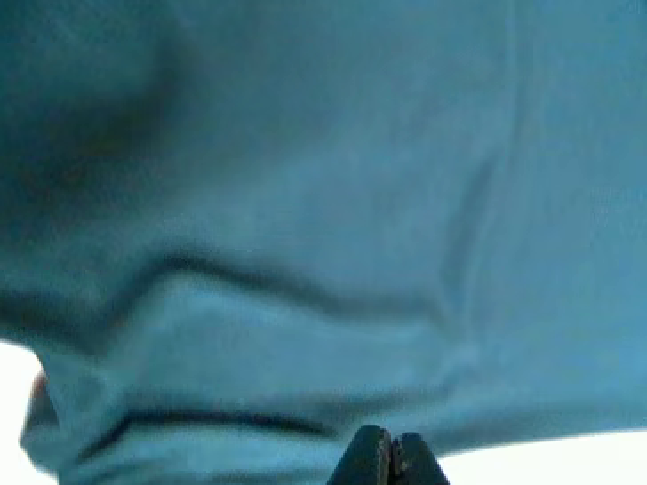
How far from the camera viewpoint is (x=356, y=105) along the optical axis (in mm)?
233

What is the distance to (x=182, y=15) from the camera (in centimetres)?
20.6

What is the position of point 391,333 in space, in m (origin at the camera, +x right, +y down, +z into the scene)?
(0.037, 0.048, 0.301)

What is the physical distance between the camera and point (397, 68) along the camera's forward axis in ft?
0.745

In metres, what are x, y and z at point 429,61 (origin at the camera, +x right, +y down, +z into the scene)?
(0.043, -0.072, 0.228)

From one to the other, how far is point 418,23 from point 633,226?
0.166m

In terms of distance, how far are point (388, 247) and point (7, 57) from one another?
0.164 metres

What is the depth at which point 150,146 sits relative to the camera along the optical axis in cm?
22.8

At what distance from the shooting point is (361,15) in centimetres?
21.5

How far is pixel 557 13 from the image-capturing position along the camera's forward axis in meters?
0.224

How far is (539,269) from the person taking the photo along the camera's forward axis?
0.295 meters

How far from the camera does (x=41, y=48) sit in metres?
0.205

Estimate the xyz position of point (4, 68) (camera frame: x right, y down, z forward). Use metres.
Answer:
(-0.106, -0.058, 0.207)

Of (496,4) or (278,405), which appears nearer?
(496,4)

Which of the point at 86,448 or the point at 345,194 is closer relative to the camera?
the point at 345,194

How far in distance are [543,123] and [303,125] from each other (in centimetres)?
10.8

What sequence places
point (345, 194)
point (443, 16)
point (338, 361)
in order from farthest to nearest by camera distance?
point (338, 361) → point (345, 194) → point (443, 16)

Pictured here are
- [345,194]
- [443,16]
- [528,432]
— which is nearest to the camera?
[443,16]

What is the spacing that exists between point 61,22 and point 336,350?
188 mm

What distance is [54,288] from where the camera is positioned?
255 millimetres

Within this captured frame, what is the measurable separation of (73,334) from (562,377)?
27.5cm

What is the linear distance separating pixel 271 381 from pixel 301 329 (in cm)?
3.6

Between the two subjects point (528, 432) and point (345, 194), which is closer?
point (345, 194)
